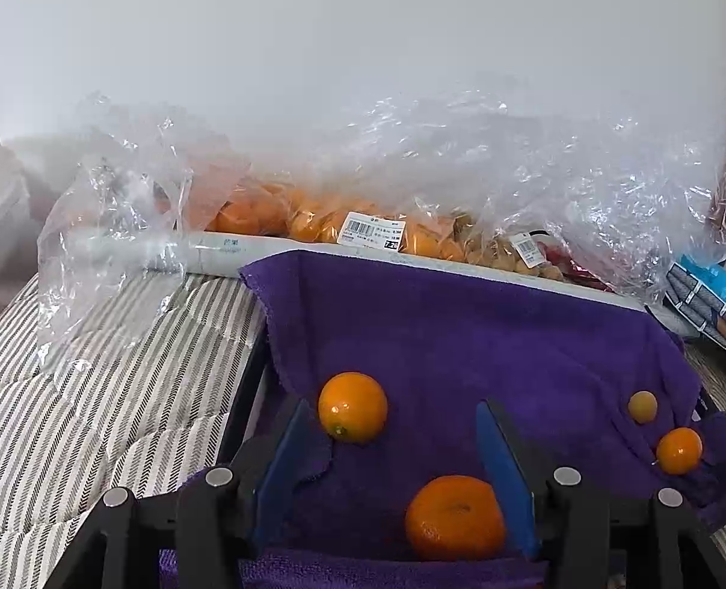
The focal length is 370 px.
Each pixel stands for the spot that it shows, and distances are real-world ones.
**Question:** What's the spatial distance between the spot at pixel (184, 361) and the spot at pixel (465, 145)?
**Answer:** 33.2 cm.

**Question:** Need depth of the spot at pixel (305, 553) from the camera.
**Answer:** 9.7 cm.

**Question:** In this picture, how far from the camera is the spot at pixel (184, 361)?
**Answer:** 20.6 cm.

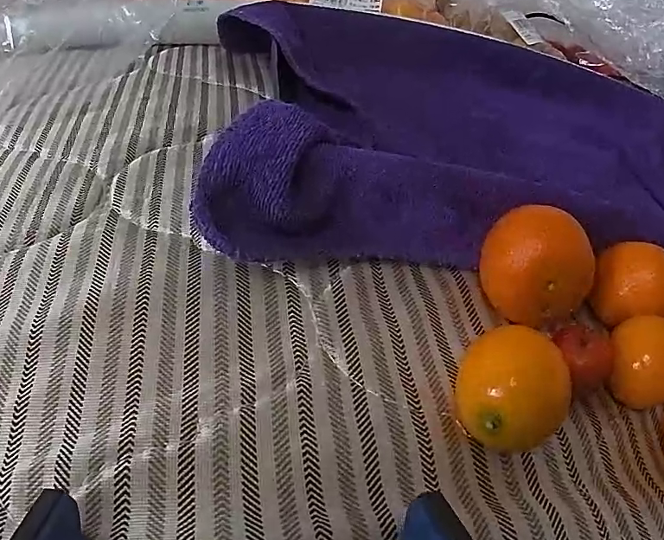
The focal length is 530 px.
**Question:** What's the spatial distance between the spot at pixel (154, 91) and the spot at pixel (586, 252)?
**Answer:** 23.1 cm.

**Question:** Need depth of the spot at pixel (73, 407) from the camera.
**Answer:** 12.6 cm.

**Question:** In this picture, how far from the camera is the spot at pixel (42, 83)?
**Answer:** 27.5 cm.

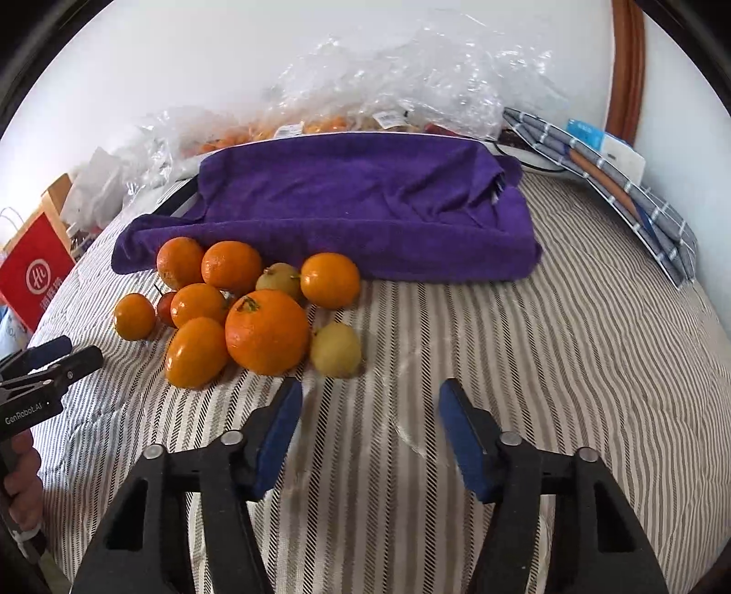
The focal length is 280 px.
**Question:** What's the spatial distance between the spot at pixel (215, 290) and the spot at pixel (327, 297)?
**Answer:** 7.0 cm.

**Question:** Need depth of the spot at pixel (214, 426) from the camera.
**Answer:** 11.5 cm.

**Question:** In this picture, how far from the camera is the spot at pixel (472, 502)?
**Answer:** 9.2 cm.

